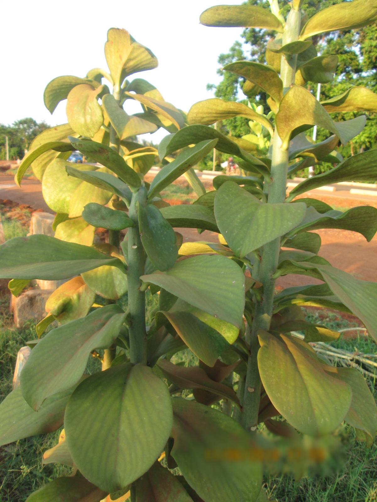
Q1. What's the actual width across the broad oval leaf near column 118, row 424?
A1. ~11.3 cm

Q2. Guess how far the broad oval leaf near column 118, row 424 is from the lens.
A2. ~57.2 cm

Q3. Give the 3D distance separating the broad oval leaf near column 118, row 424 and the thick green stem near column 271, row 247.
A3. ~28.9 cm

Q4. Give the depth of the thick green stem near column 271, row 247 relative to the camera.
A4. ~68.3 cm

